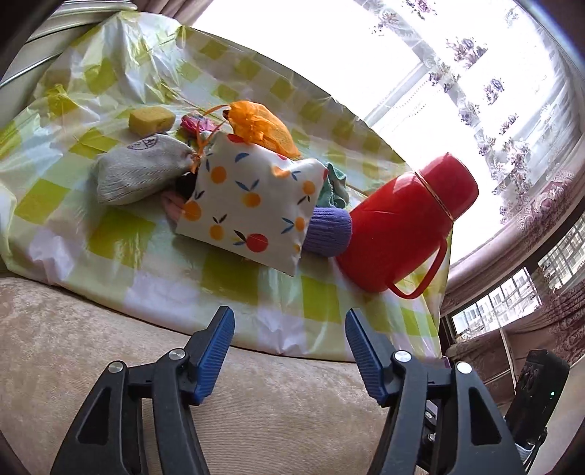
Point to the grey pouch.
(141,174)
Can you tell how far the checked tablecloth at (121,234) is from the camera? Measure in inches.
approximately 6.2 in
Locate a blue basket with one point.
No blue basket in view, so I can't say.
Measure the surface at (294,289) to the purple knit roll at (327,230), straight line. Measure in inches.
approximately 3.1 in
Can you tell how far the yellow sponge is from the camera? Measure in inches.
approximately 8.8 in
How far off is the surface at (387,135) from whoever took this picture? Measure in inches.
approximately 26.1 in
